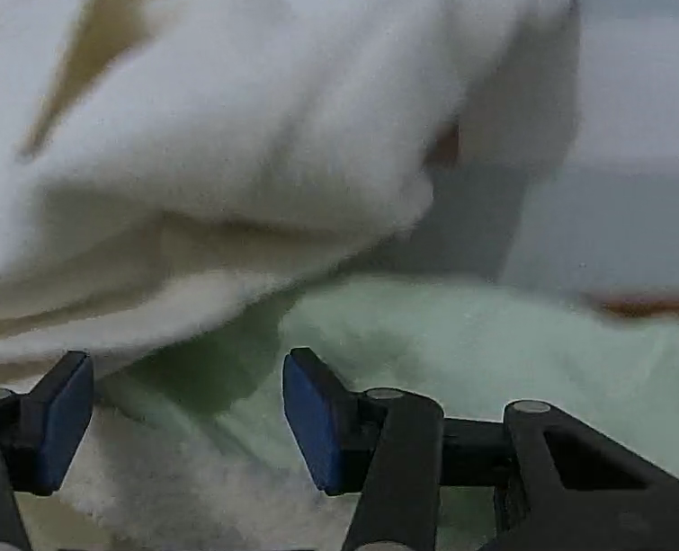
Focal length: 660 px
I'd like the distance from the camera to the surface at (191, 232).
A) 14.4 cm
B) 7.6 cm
A
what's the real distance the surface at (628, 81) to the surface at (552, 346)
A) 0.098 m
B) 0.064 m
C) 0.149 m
A
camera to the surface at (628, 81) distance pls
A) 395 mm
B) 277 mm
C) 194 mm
C
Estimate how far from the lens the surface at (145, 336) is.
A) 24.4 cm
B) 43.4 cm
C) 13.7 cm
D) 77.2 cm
C
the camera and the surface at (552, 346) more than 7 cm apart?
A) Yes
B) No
A
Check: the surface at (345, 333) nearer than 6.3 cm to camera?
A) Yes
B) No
B
